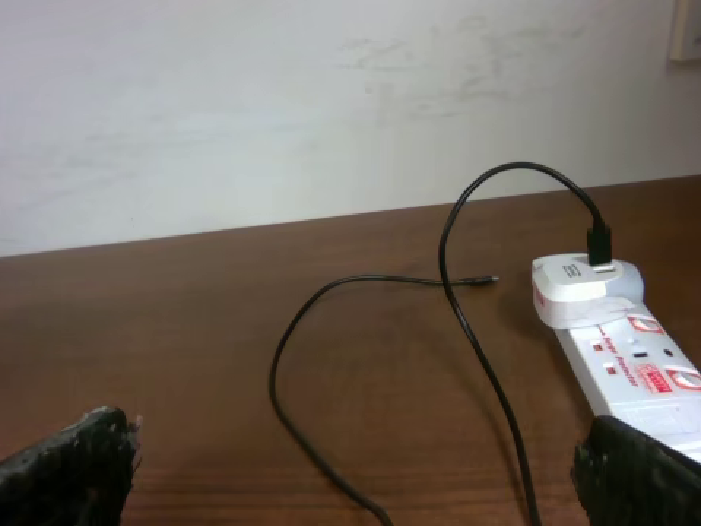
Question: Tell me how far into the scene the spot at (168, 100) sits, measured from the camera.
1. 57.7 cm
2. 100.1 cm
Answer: 1. 57.7 cm

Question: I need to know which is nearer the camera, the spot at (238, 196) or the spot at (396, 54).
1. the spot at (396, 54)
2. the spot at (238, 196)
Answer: 1. the spot at (396, 54)

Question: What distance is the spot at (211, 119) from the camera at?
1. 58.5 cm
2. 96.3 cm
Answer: 1. 58.5 cm

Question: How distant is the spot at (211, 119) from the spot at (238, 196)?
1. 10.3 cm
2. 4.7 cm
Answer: 1. 10.3 cm

